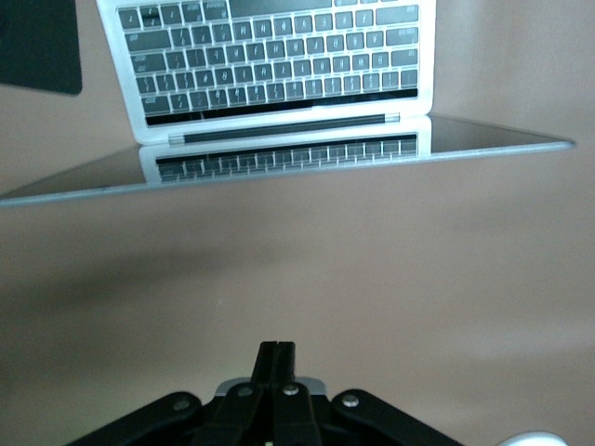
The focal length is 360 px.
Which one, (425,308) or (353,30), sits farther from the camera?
(425,308)

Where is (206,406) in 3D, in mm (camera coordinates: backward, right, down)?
(-118, -31, 59)

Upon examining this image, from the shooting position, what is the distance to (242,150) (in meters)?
0.355

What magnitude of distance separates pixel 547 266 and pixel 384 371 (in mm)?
251

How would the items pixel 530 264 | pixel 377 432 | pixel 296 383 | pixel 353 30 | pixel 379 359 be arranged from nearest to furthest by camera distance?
1. pixel 377 432
2. pixel 296 383
3. pixel 353 30
4. pixel 530 264
5. pixel 379 359

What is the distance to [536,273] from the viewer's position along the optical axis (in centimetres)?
45.1

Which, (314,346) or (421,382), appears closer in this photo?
(314,346)

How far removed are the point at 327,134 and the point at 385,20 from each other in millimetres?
115

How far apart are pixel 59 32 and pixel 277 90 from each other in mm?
205

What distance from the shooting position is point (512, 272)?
44.8 cm

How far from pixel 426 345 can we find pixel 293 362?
398mm

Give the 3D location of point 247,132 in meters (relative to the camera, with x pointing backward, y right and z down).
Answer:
(-0.365, -0.053, -0.096)

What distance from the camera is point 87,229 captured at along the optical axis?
40.1 centimetres

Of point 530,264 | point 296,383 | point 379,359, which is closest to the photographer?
point 296,383

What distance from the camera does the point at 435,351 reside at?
1.616 feet

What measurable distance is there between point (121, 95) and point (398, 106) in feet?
0.899

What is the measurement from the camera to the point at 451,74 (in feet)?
1.169

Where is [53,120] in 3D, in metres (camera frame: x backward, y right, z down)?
(-0.356, -0.246, -0.107)

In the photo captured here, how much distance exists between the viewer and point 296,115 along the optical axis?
1.181ft

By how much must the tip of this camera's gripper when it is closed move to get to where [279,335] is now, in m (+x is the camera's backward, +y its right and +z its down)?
(-0.305, -0.017, 0.080)

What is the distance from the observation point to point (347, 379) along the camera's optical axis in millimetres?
504

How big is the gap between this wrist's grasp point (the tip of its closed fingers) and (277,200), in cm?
25.2

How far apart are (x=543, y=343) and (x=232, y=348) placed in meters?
0.427

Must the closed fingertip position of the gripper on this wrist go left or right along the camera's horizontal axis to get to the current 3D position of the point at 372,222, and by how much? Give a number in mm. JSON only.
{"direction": "right", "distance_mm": 93}

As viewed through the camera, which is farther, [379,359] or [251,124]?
[379,359]

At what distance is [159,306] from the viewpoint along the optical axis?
444mm

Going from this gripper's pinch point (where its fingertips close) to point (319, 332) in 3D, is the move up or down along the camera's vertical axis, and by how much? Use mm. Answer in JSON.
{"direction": "down", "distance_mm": 75}
